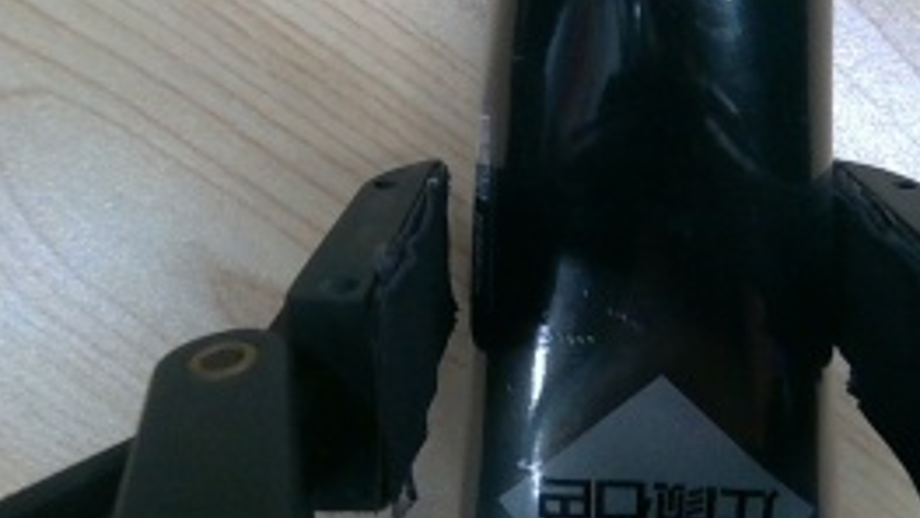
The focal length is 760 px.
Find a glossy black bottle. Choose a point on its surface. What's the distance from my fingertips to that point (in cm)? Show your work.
Where the fingertips would meet: at (629, 218), depth ≈ 11.2 cm
Glossy black bottle: at (648, 250), depth ≈ 7.7 cm
Forward = object depth − fingertip depth = 7.7 − 11.2 = -3.5 cm
Right of the fingertips ≈ -0.1 cm
Down from the fingertips ≈ 0.1 cm
Total distance = √(forward² + right² + down²) = √((-3.5)² + (-0.1)² + 0.1²) = 3.5 cm
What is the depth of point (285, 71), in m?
0.113
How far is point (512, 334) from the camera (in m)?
0.080
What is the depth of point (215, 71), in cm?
11.3
